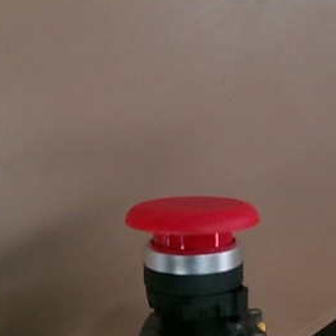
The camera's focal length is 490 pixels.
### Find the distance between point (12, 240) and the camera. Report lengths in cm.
42.8 cm

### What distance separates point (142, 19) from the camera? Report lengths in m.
0.394 m

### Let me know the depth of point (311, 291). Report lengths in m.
0.439 m

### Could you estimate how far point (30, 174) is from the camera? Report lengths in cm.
41.7 cm

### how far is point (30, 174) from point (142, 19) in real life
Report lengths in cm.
15.5 cm

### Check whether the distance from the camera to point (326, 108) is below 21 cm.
no

